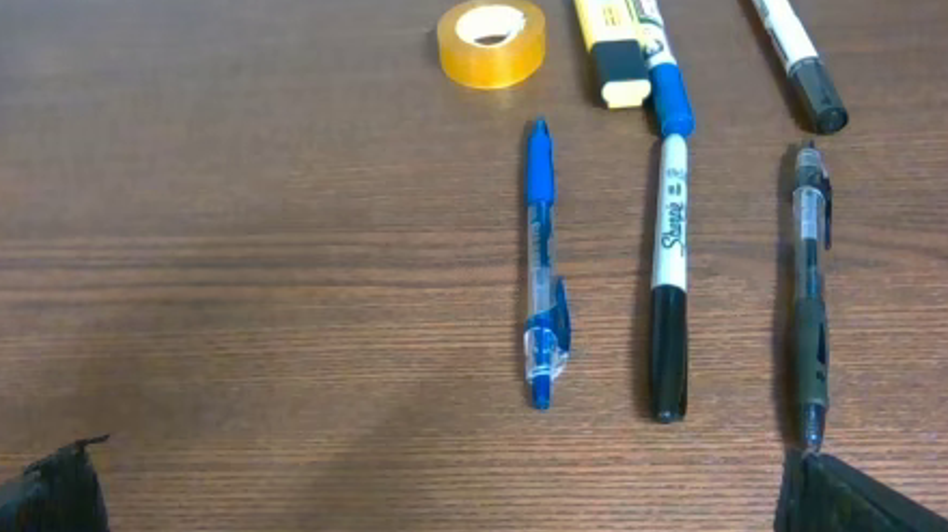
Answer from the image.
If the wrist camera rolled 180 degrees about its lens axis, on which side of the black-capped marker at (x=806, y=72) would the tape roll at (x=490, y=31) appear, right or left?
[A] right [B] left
[A] right

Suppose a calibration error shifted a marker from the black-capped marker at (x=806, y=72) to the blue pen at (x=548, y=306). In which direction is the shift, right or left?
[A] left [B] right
[A] left

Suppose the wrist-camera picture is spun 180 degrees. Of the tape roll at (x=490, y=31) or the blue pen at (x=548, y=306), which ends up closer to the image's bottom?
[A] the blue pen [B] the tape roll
[B] the tape roll

